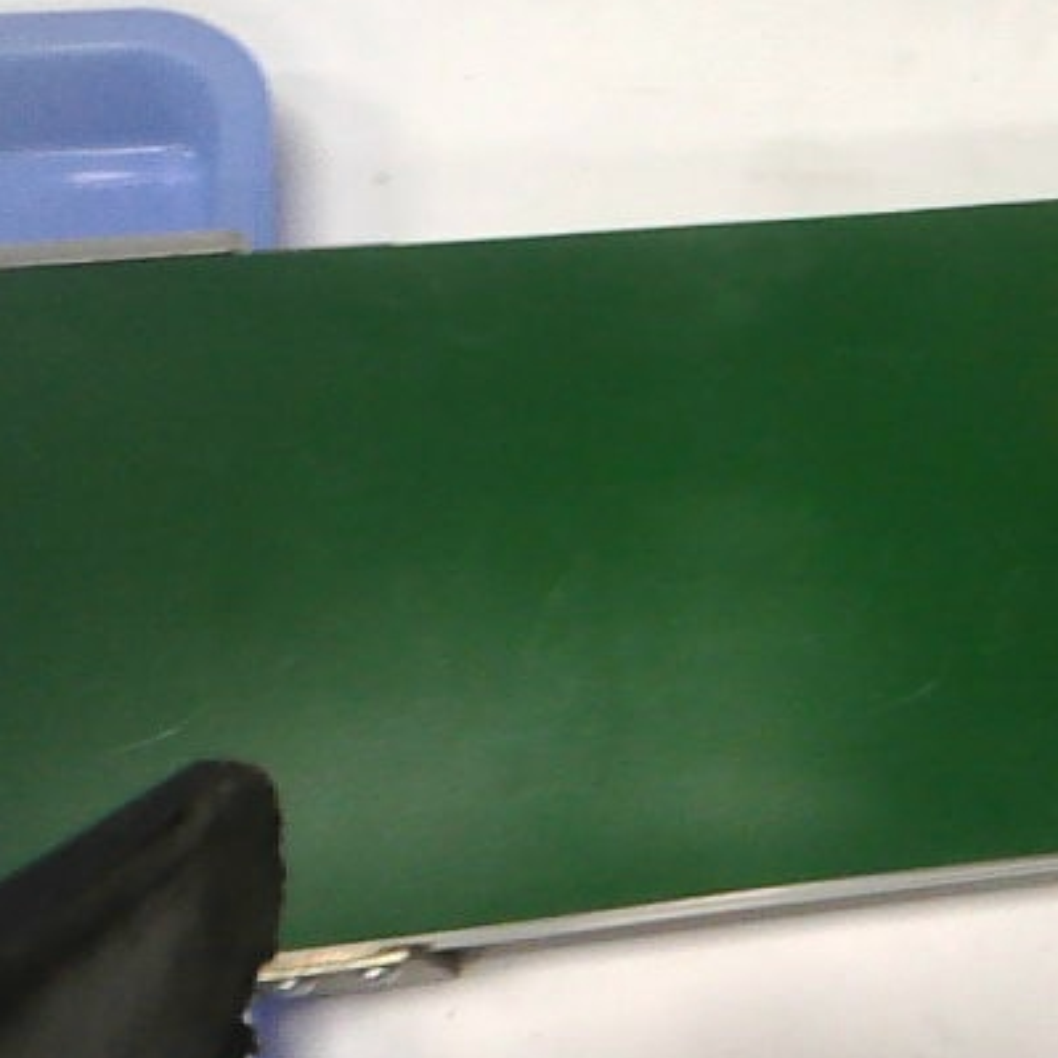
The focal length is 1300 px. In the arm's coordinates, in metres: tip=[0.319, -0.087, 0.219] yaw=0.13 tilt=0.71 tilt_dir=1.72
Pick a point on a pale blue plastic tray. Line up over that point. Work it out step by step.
Pale blue plastic tray: pixel (57, 123)
Where the gripper would land: (700, 1000)
Offset right in the picture ~ -0.182 m
Offset up in the picture ~ 0.223 m
Picture right, in the arm's axes = (cos(yaw), sin(yaw)) = (cos(0.13), sin(0.13)) = (0.992, 0.130)
Picture up, in the arm's axes = (-sin(yaw), cos(yaw)) = (-0.130, 0.992)
Move = offset right * picture right + offset up * picture up = -0.182 * (0.992, 0.130) + 0.223 * (-0.130, 0.992) = (-0.210, 0.198) m
New position = tip + move = (0.319, -0.087) + (-0.210, 0.198) = (0.109, 0.111) m
Length of the move = sqrt((-0.210)**2 + 0.198**2) = 0.289 m
Lined up before moving (within 0.02 m)? 0.289 >= 0.02, so no
